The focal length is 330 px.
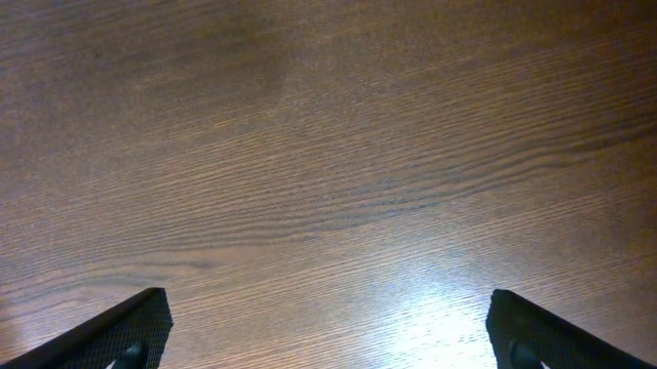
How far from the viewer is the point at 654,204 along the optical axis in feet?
0.802

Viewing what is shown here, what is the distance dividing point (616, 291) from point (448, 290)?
0.420 ft

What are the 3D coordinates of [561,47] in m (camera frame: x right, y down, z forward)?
(0.169, -0.098, 0.237)

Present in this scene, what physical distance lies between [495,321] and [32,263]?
0.300 meters

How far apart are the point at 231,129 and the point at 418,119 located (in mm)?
133

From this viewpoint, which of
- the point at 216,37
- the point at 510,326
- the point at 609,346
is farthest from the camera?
the point at 216,37

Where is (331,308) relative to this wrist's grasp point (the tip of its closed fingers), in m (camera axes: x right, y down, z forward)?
(0.004, 0.057, 0.150)

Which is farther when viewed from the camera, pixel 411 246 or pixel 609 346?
pixel 411 246

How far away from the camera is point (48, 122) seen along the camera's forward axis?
0.234m

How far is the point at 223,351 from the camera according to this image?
0.806 ft

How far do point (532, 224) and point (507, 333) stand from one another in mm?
191

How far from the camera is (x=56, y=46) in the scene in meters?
0.231

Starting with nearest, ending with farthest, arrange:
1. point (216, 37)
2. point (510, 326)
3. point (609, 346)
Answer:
point (609, 346) < point (510, 326) < point (216, 37)

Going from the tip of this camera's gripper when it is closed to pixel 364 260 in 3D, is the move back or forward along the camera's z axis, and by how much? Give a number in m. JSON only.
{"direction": "forward", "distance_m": 0.149}

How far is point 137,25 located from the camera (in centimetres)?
23.1

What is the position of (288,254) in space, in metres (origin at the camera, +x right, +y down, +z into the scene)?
(-0.027, 0.052, 0.242)

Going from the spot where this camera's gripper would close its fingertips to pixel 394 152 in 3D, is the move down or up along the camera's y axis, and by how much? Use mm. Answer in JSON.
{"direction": "up", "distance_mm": 57}

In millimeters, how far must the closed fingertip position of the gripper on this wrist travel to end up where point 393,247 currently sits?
157

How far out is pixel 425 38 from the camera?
0.235 meters

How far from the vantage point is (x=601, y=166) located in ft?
0.795

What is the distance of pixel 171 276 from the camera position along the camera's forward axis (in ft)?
0.793

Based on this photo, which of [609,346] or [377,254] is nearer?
[609,346]

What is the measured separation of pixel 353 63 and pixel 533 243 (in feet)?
0.613

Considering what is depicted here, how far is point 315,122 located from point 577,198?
20.0cm

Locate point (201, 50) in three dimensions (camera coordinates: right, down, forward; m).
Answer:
(-0.087, -0.093, 0.233)

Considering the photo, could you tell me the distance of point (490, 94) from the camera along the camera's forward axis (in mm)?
238

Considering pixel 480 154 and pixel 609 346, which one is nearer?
pixel 609 346
